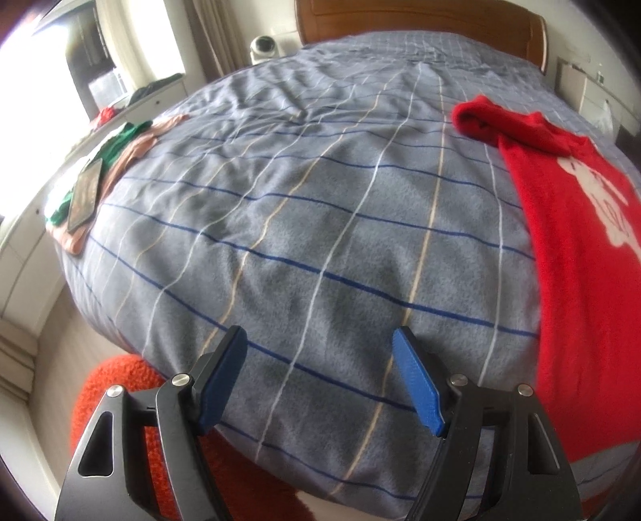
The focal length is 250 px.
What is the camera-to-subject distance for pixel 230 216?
0.551 feet

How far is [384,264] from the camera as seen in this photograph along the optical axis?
0.423 feet

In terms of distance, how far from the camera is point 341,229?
0.146 metres

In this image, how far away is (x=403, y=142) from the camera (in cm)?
19.7

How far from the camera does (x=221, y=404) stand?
0.240 feet

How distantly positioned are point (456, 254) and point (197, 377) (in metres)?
0.138

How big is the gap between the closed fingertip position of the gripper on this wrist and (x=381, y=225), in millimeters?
71

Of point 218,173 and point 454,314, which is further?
point 218,173

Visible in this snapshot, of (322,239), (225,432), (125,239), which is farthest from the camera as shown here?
(125,239)

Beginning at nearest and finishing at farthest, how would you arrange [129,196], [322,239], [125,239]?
[322,239], [125,239], [129,196]

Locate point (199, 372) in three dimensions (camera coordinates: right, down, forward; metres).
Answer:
(-0.042, 0.038, 0.075)

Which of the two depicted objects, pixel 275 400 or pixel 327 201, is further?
pixel 327 201

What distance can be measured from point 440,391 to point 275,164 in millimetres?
198

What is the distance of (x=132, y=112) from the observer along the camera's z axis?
110.4cm

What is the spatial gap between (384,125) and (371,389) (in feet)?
0.796

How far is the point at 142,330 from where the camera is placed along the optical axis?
129mm

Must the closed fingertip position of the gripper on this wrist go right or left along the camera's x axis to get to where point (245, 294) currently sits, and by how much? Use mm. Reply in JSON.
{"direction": "left", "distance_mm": 40}

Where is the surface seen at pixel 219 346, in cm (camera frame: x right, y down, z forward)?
(-3.9, 3.2, 8.9)

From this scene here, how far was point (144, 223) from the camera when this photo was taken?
182 mm

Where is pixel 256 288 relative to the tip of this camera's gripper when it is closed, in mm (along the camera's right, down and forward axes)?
(-34, -22, 2)

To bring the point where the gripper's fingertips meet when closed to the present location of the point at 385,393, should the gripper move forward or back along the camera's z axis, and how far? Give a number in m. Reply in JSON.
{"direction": "back", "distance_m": 0.032}

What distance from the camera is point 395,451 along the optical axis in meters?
0.086

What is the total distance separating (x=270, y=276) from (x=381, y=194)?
0.091 meters

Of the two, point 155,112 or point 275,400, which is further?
point 155,112

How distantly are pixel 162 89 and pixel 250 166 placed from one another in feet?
6.355

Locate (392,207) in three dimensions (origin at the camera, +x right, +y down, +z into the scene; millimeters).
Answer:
(47, -37, 150)

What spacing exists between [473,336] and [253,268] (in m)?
0.124
